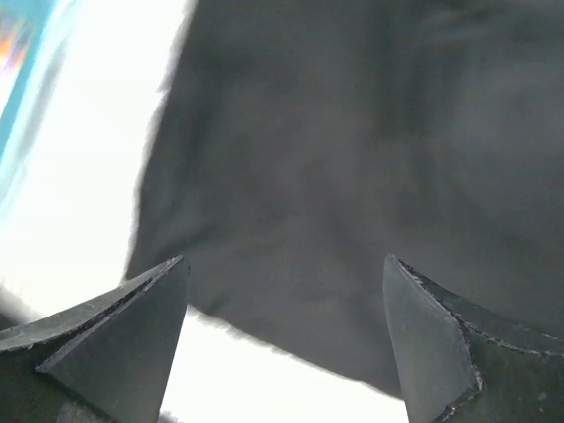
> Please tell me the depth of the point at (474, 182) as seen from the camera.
Estimated at 27.4 cm.
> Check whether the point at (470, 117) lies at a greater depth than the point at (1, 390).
yes
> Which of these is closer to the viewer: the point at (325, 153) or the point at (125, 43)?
The point at (325, 153) sits closer.
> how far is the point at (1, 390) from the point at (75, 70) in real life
Around 42.8 cm.
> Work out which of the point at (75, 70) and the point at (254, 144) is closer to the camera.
The point at (254, 144) is the nearer one.
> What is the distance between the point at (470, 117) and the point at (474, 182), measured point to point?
They're about 4.7 cm apart.
